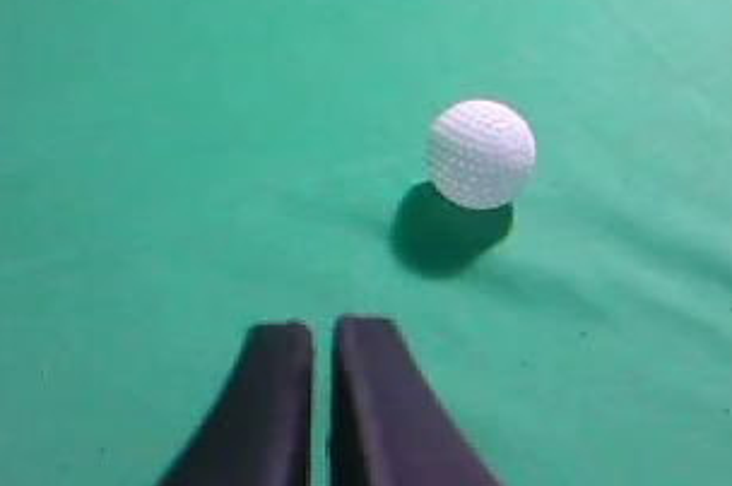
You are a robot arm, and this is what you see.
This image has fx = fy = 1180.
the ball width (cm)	3.8
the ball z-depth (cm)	41.8
